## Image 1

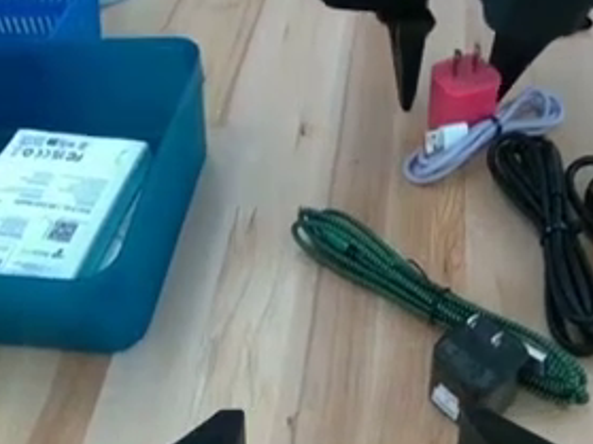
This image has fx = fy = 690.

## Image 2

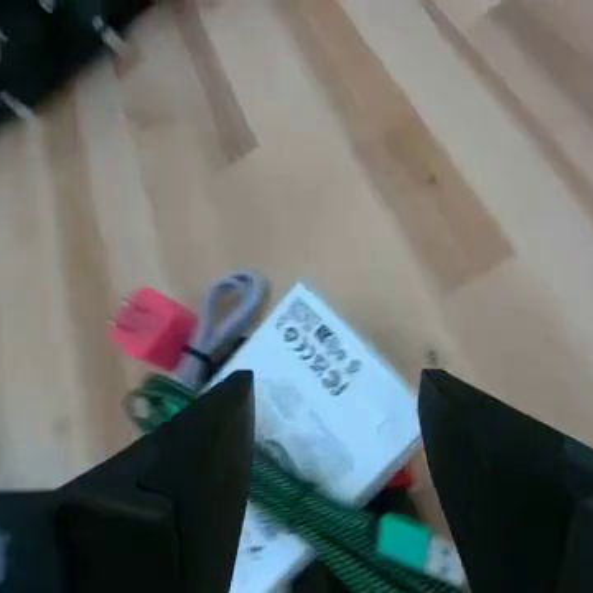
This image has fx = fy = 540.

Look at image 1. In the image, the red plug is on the right.
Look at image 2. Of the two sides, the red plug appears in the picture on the left.
